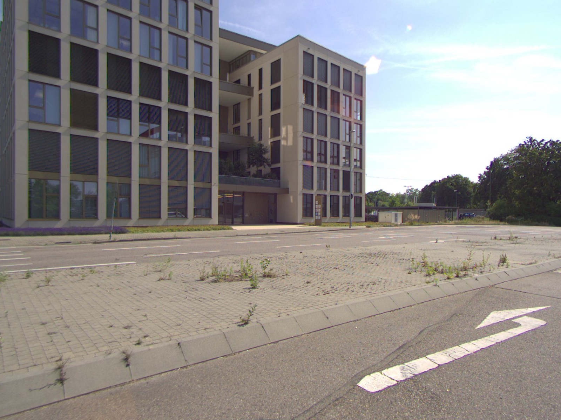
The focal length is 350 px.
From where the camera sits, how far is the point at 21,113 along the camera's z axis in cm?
2465

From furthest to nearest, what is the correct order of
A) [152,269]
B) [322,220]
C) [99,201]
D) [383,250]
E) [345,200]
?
[345,200] → [322,220] → [99,201] → [383,250] → [152,269]

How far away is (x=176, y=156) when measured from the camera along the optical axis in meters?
33.0

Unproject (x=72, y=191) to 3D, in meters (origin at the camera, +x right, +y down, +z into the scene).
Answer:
(-16.82, -1.44, 27.29)

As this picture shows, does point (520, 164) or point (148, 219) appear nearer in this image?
point (148, 219)

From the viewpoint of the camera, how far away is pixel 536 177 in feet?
194

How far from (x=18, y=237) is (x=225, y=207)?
33.1m

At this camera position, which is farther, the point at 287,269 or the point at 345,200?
the point at 345,200

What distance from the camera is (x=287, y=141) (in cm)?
4475

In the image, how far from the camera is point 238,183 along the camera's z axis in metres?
39.7

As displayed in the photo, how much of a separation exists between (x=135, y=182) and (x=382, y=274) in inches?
1097

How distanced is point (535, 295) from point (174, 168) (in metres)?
30.8

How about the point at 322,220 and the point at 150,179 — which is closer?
the point at 150,179

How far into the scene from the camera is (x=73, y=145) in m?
27.0

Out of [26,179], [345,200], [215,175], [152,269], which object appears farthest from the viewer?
[345,200]

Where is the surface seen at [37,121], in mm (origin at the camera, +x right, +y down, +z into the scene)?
(-18218, -6361, 25292)

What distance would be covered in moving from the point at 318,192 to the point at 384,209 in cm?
1847

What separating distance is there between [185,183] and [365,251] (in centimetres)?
2586

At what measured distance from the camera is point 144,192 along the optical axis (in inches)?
1215

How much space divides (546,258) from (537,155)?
6133 centimetres

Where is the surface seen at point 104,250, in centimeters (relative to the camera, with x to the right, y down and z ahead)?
(-620, 135, 1194)

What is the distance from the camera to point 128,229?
26245mm

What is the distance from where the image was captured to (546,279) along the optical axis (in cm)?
784
